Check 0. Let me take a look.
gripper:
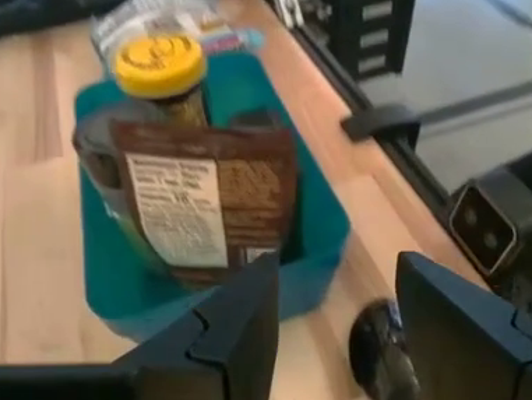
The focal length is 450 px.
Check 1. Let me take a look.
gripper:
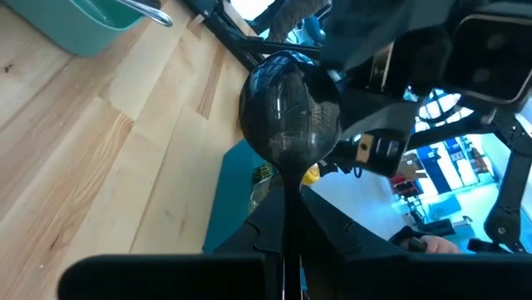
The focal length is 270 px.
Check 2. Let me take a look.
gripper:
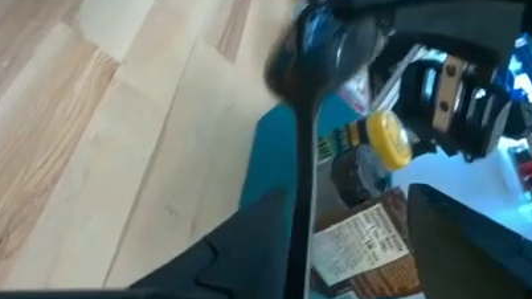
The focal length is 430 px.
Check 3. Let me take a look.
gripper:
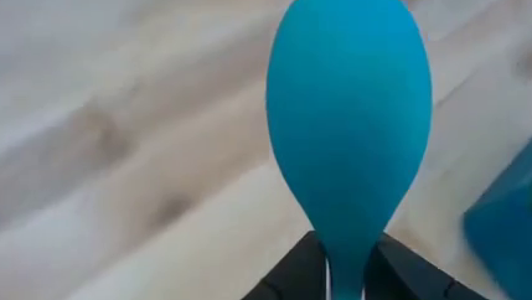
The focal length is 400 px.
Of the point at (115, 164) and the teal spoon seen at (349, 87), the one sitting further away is the point at (115, 164).
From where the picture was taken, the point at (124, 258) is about 212mm away.
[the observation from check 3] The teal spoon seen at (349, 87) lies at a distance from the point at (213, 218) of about 164mm.
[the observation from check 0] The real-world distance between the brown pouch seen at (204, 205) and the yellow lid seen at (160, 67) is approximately 83mm.
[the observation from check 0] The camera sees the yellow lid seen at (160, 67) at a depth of 240mm.
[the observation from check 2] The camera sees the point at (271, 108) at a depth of 382mm.
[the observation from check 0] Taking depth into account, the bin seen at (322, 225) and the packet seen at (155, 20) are 271mm apart.
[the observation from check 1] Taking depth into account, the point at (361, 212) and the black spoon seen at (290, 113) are 3474mm apart.
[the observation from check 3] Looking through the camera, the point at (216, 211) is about 236mm away.
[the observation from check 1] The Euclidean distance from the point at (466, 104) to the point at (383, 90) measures 52mm.
